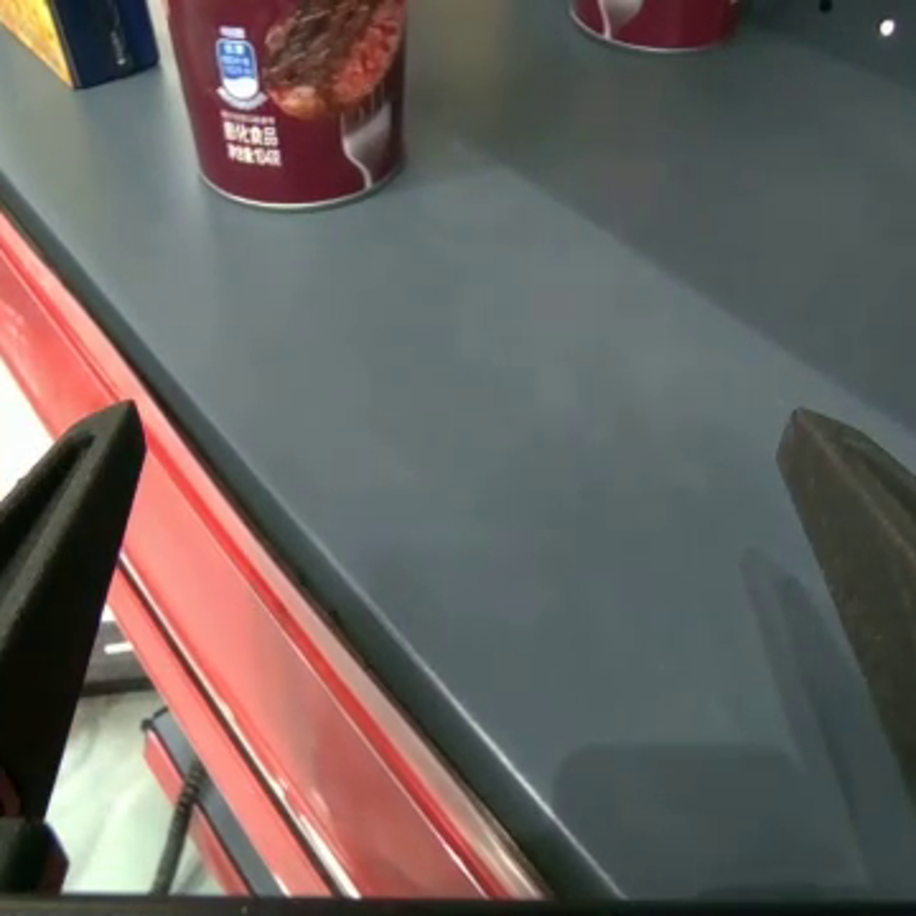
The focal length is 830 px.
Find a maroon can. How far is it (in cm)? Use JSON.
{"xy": [291, 64], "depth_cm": 22.8}
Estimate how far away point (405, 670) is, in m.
0.165
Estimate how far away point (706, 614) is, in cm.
16.9
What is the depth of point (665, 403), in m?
0.207
